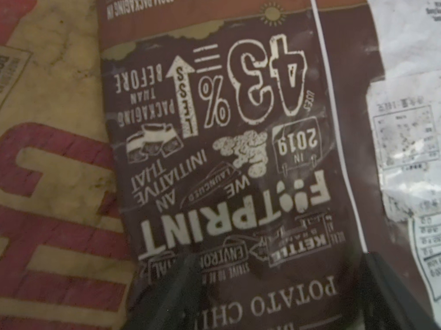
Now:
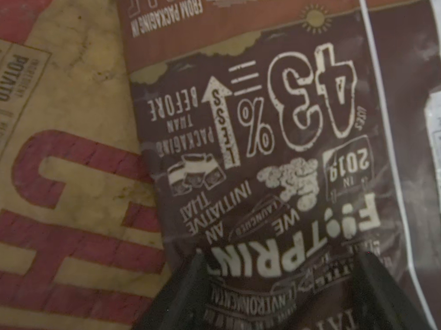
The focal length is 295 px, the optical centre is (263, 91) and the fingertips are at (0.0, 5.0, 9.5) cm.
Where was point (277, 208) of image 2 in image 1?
[230, 173]
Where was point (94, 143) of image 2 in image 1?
[72, 135]
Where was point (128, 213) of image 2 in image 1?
[104, 202]
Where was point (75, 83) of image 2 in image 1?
[55, 80]
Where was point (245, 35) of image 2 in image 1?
[210, 22]
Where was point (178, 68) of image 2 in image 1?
[146, 47]
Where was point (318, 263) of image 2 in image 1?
[273, 235]
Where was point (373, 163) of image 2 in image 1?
[321, 142]
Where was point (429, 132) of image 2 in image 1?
[370, 117]
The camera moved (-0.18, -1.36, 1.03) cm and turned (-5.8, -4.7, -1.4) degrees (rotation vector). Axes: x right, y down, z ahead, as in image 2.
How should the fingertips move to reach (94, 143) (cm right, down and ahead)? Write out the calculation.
In image 1: (72, 135)
Lens distortion: small
Without the rotation = (72, 135) rotated by (5.8, 4.7, 1.4) degrees = (106, 99)
Parallax in y = 99 - 143 = -44 px
Pixels from centre = 99 - 91 = 8 px
Depth = (focal length * move down - pixels from centre * move ahead) / parallax = (295 * (-1.36) - 8 * 1.03) / (-44) = (-401.2 - 8.24) / (-44) = -409.44 / (-44) = 9.3 cm
Right of the camera = (x - centre x) * depth / focal length = (94 - 263) * 9.3 / 295 = -5.3 cm
Down from the camera = (y - centre y) * depth / focal length = (143 - 91) * 9.3 / 295 = 1.6 cm
From the fingertips = (right, down, depth) - fingertips = (-5.3, 1.6, 9.3) - (0.0, 5.0, 9.5) = (-5.3, -3.4, -0.2) cm
Between the fingers? no
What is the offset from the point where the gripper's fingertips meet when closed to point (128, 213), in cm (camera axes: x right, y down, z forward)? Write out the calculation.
In image 1: (104, 202)
Lens distortion: small
Without the rotation = (104, 202) rotated by (5.8, 4.7, 1.4) degrees = (136, 162)
Parallax in y = 162 - 213 = -51 px
Pixels from centre = 162 - 91 = 71 px
Depth = (focal length * move down - pixels from centre * move ahead) / parallax = (295 * (-1.36) - 71 * 1.03) / (-51) = (-401.2 - 73.13) / (-51) = -474.33 / (-51) = 9.3 cm
Right of the camera ≈ -4.3 cm
Down from the camera ≈ 3.6 cm
From the fingertips = (right, down, depth) - fingertips = (-4.3, 3.6, 9.3) - (0.0, 5.0, 9.5) = (-4.3, -1.4, -0.2) cm
Between the fingers? maybe
